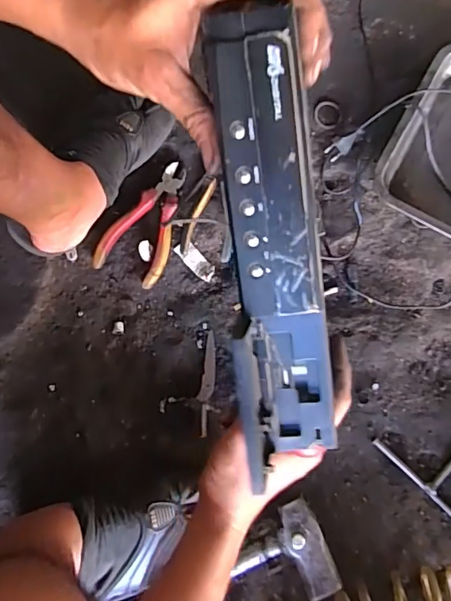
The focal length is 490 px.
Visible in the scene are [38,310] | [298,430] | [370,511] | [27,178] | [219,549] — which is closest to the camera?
[298,430]

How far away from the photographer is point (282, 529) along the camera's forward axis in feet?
1.87

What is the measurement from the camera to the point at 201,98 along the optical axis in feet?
0.95

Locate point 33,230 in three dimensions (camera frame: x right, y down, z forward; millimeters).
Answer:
(-221, -82, 584)

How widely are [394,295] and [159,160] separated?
37.7 centimetres

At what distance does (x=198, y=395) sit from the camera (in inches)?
25.36

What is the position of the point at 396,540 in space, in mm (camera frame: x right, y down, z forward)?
(209, 291, 587)

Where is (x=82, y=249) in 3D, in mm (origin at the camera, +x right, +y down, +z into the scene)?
(-196, -71, 690)

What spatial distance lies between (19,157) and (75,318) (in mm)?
266

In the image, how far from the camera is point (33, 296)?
671 millimetres

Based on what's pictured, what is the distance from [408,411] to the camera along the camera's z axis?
0.62 meters

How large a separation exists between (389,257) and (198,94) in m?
0.45

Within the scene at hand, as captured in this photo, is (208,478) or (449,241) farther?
(449,241)

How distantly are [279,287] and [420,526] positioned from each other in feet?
1.51

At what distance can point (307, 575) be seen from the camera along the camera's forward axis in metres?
0.56

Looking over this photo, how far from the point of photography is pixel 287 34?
0.843 feet

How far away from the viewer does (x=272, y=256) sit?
28.9 centimetres

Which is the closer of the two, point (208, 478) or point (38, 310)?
point (208, 478)

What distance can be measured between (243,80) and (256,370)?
175 mm

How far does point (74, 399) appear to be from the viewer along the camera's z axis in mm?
651

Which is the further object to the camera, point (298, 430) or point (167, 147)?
point (167, 147)

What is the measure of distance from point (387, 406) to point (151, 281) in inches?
13.88

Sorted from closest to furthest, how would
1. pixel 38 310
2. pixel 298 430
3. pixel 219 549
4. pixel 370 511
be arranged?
pixel 298 430 < pixel 219 549 < pixel 370 511 < pixel 38 310
